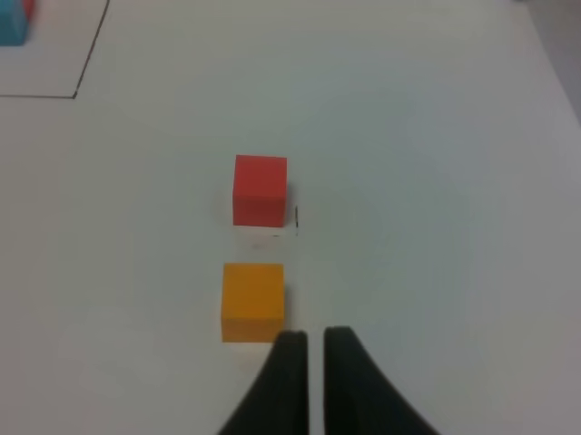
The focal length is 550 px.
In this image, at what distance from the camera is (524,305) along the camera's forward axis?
16.14 inches

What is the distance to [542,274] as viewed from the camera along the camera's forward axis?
0.429 m

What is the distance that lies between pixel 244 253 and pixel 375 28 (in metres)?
0.338

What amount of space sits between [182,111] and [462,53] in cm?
31.0

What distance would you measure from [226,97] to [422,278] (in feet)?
0.836

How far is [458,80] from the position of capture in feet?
1.881

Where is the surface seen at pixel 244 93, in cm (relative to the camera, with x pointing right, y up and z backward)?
(-4.6, 12.1, -53.6)

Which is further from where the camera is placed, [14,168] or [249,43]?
[249,43]

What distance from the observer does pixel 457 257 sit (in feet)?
1.420

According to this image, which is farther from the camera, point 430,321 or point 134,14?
point 134,14

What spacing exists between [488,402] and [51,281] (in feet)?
1.012

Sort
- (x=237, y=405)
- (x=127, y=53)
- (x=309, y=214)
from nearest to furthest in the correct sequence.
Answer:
(x=237, y=405)
(x=309, y=214)
(x=127, y=53)

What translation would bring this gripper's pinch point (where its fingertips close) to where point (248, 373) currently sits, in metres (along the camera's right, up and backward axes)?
(-0.031, -0.072, -0.242)

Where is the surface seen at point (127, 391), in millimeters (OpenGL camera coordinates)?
(-103, -109, -349)

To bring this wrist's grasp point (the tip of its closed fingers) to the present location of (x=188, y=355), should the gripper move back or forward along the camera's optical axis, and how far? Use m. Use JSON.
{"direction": "forward", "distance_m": 0.247}

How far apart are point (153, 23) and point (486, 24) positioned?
14.70 inches

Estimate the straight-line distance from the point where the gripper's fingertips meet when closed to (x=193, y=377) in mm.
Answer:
258

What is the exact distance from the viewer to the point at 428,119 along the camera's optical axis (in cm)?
53.2

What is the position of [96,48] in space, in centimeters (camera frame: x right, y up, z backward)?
(-19.7, 17.1, -56.2)

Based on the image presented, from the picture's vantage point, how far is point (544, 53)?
613 mm

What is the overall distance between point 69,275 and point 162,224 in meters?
0.076

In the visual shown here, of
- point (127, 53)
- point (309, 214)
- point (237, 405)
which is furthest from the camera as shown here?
point (127, 53)

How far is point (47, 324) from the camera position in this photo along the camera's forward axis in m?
0.373

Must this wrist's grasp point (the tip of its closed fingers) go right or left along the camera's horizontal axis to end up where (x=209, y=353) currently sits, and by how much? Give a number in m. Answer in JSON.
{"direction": "left", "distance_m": 0.058}

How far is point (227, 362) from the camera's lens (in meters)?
0.366

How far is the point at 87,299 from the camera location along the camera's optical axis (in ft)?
1.269

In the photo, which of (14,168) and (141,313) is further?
(14,168)
